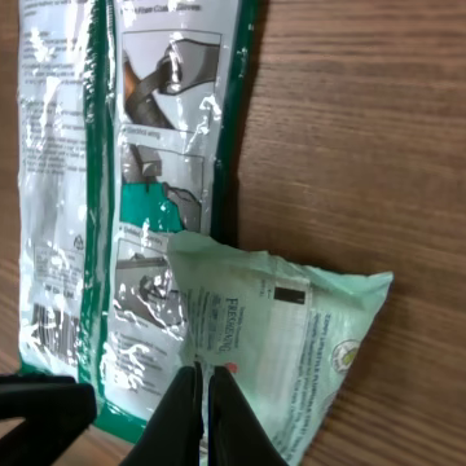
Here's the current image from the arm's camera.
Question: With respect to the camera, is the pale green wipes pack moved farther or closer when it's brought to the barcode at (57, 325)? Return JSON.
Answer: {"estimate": "farther"}

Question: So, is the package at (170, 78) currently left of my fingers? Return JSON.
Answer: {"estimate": true}

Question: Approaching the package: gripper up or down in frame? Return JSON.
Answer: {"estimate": "up"}

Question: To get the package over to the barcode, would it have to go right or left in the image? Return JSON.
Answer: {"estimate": "left"}

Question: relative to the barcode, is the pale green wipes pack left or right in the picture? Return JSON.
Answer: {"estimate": "right"}

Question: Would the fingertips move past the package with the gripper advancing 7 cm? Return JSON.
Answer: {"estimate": false}

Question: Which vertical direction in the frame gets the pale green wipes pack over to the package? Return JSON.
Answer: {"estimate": "up"}

